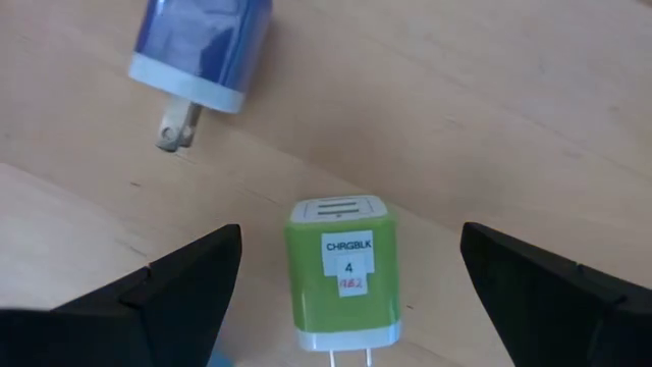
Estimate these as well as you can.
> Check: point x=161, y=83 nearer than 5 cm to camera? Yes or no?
No.
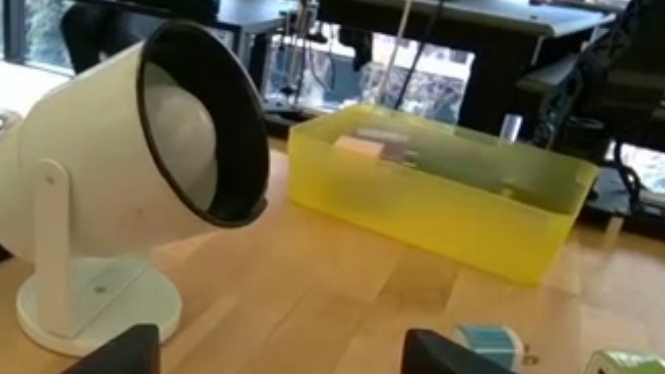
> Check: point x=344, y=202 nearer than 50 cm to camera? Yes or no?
No.
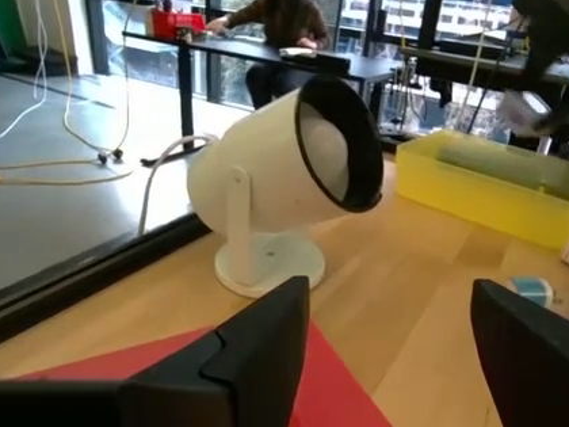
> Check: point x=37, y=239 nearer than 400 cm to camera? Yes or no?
Yes.
